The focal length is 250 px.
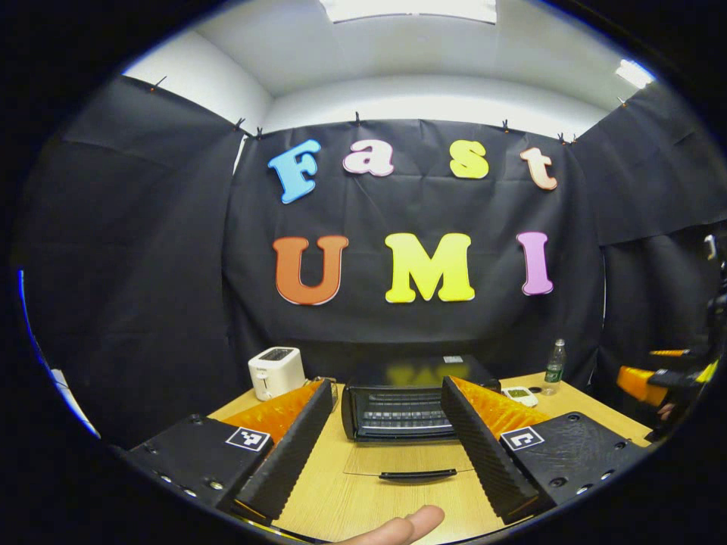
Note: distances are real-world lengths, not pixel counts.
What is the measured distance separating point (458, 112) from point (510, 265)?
37.10 inches

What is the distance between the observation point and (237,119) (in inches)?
37.43

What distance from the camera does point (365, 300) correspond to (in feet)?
2.767

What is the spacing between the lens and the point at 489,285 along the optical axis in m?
0.786

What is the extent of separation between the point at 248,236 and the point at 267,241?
9.1 centimetres

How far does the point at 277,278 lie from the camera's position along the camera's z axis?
2.944 feet

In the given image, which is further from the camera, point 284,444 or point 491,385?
point 491,385

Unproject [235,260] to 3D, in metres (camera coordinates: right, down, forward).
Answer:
(-0.528, -0.060, 0.893)

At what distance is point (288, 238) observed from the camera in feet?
2.998

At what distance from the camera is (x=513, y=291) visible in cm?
75.8

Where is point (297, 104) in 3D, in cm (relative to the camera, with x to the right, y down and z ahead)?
(-44.9, -117.3, 111.3)

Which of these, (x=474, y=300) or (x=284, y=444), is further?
(x=474, y=300)

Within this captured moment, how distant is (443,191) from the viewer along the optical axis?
876 mm

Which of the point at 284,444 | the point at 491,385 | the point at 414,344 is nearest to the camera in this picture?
the point at 284,444

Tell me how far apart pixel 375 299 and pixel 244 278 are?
52.9 centimetres

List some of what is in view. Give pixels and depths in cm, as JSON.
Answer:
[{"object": "white toaster", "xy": [276, 371], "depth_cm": 57.4}, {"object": "black electric oven", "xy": [400, 393], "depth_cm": 39.8}]

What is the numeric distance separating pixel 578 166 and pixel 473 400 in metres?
1.331

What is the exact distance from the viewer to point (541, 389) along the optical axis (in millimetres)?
517
